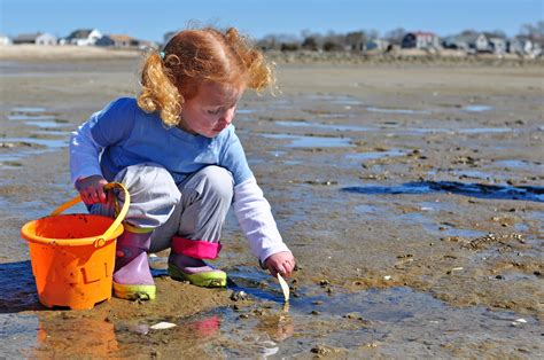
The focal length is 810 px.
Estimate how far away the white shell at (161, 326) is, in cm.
284.2
